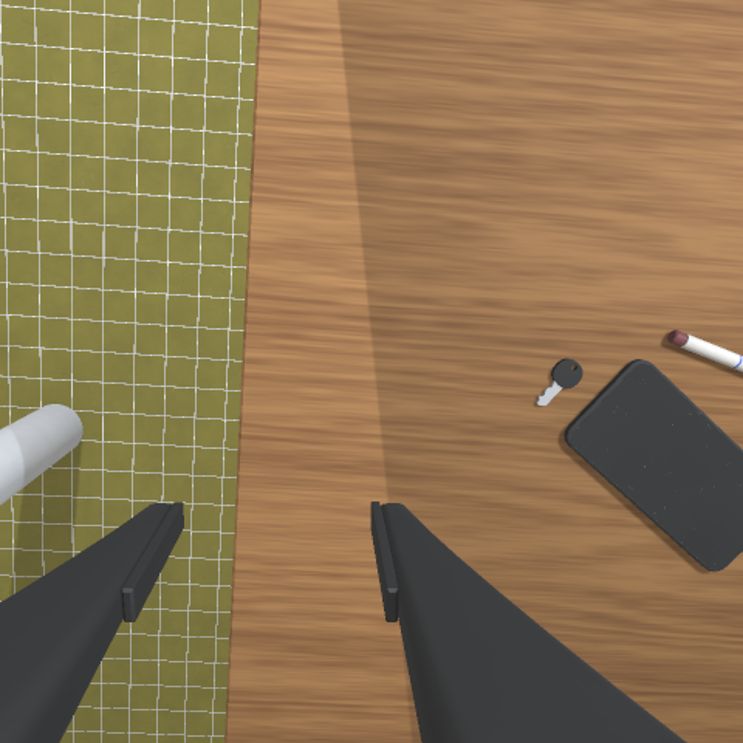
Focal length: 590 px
Operator: Which way to the pen from the tool tip, left or right? Format: JSON
Robot: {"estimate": "right"}
Operator: Which way to the phone from the tool tip, left or right? Format: JSON
Robot: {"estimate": "right"}
Operator: Which way to the key from the tool tip, left or right? Format: JSON
Robot: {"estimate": "right"}
Operator: Which way to the spot at (675, 271) from the tool tip, left or right? Format: JSON
Robot: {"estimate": "right"}
Operator: Which way to the spot at (598, 226) from the tool tip, left or right? Format: JSON
Robot: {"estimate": "right"}
